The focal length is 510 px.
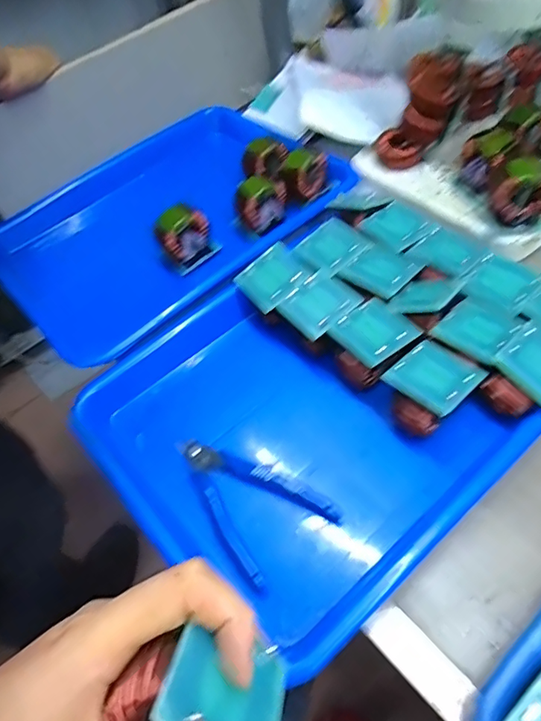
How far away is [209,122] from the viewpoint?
24.57 inches

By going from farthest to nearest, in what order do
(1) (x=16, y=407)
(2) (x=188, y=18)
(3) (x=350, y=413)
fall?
(1) (x=16, y=407) > (2) (x=188, y=18) > (3) (x=350, y=413)

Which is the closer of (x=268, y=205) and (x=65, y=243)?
(x=268, y=205)

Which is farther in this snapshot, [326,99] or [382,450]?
[326,99]

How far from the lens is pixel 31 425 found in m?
1.434

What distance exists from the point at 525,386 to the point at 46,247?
0.501 meters

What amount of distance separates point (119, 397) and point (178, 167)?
0.347 meters

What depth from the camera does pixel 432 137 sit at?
1.562 ft

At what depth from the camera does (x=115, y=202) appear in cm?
60.0

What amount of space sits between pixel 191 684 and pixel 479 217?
1.361 ft

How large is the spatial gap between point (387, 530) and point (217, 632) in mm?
175

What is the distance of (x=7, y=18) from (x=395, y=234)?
105.5 cm

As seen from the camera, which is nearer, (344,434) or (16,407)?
(344,434)

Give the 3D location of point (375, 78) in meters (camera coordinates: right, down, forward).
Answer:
(0.122, -0.327, 0.594)

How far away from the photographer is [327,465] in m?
0.353

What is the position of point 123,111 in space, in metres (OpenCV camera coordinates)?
(-0.176, -0.298, 0.611)

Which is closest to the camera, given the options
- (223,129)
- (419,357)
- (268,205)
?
(419,357)

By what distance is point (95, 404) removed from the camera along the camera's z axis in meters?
0.388

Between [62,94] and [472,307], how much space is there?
1.529 feet

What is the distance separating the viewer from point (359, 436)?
1.194 ft

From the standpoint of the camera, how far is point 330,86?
1.817ft

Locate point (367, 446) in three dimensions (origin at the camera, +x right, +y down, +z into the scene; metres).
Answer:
(0.068, 0.060, 0.358)

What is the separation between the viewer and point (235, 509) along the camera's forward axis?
0.340m
